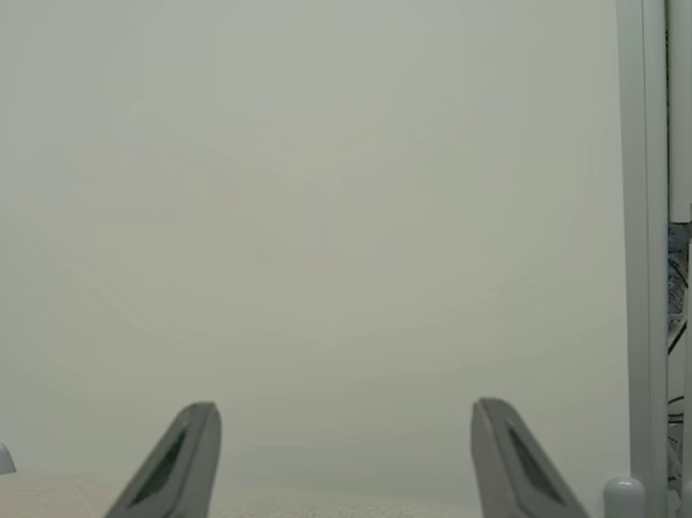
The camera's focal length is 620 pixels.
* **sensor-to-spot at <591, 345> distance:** 576 millimeters.
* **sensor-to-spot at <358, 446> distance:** 699 millimeters.
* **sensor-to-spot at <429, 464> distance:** 666 millimeters.
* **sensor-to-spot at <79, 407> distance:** 878 millimeters.
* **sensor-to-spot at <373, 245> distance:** 643 millimeters.
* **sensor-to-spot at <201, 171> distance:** 707 millimeters.
